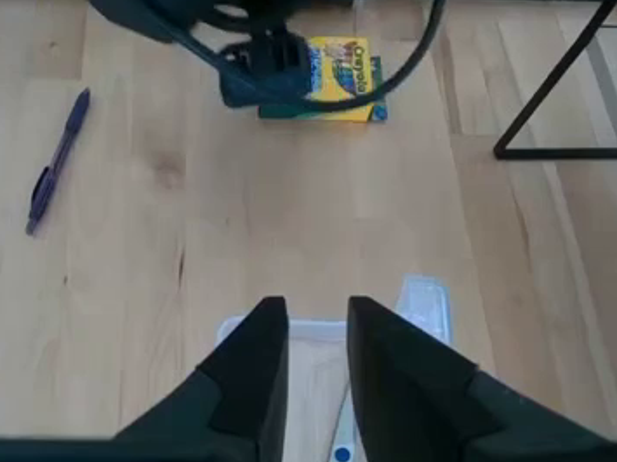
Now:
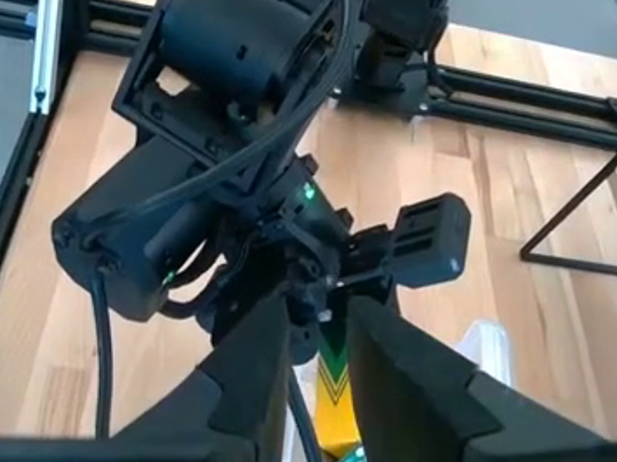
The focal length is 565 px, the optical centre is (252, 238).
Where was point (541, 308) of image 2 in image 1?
[522, 216]
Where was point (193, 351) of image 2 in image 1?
[104, 336]
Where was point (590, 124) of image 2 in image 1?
out of view
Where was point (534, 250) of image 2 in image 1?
[511, 145]
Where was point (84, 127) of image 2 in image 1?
out of view
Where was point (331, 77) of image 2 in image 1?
moved
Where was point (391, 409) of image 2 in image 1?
on the gripper
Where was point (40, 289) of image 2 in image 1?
out of view
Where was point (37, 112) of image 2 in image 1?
out of view
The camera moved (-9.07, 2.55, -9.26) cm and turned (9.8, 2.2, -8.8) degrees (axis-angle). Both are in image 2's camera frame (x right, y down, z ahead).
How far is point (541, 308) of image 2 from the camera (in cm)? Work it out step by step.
In image 1: (522, 216)
Lens distortion: small
With the camera's turn undone = (522, 216) rotated by (-9.8, -2.2, 8.8) degrees = (492, 352)
Shift in x = 492 − 541 = -49 px
Pixels from centre = 492 − 252 = 240 px
Depth = (focal length × move right − pixels from centre × move ahead) / shift = (565 × (-9.07) − 240 × (-9.26)) / (-49) = (-5124.55 − (-2222.4)) / (-49) = -2902.15 / (-49) = 59.2 cm
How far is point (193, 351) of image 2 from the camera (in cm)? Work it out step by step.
In image 1: (104, 336)
Lens distortion: small
With the camera's turn undone = (104, 336) rotated by (-9.8, -2.2, 8.8) degrees = (52, 414)
Shift in x = 52 − 193 = -141 px
Pixels from centre = 52 − 252 = -200 px
Depth = (focal length × move right − pixels from centre × move ahead) / shift = (565 × (-9.07) − (-200) × (-9.26)) / (-141) = (-5124.55 − 1852) / (-141) = -6976.55 / (-141) = 49.5 cm
